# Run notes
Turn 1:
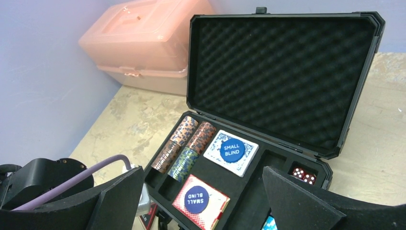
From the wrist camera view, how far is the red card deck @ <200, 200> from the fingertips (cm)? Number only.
24.2
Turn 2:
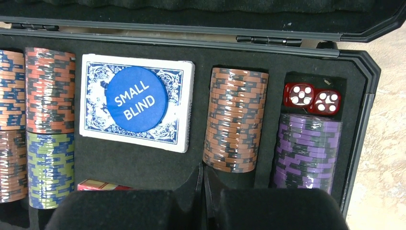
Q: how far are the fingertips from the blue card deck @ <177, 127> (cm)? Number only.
3.5
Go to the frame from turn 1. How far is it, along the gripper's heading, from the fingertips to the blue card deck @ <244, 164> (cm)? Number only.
13.4
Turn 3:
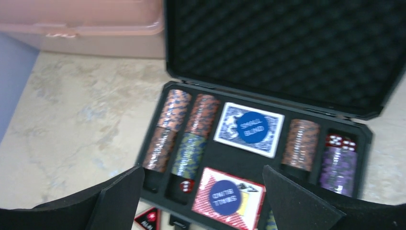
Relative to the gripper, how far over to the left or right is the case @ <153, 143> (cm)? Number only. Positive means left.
+8.2
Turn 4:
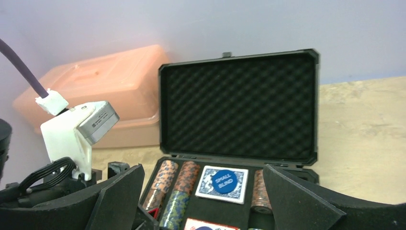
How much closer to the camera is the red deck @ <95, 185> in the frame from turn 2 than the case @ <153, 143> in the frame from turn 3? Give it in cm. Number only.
16.1
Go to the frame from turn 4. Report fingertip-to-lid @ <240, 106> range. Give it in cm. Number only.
30.5
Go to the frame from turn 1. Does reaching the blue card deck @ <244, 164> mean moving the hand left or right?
right
